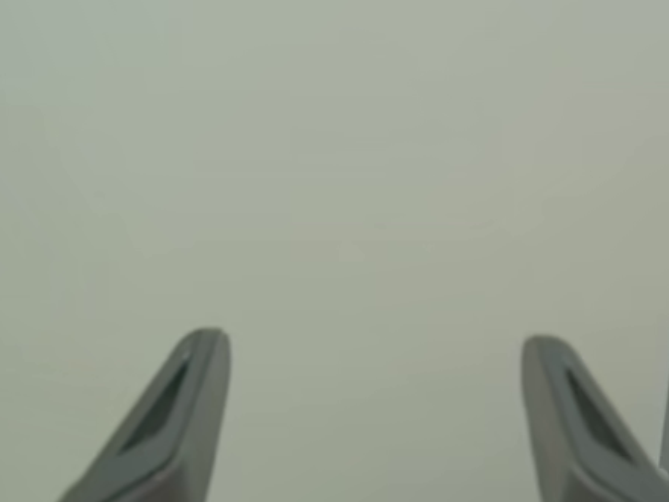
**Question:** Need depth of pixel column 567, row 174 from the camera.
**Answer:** That's 625 mm.

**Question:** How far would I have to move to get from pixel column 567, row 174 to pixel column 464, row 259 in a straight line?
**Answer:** I'd say 114 mm.

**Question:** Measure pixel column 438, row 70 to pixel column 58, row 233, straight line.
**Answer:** About 374 mm apart.

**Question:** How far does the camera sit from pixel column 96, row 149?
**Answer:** I'd say 681 mm.

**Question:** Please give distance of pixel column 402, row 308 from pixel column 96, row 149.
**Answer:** Roughly 305 mm in a straight line.

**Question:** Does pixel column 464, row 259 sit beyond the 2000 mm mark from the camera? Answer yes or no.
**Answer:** no

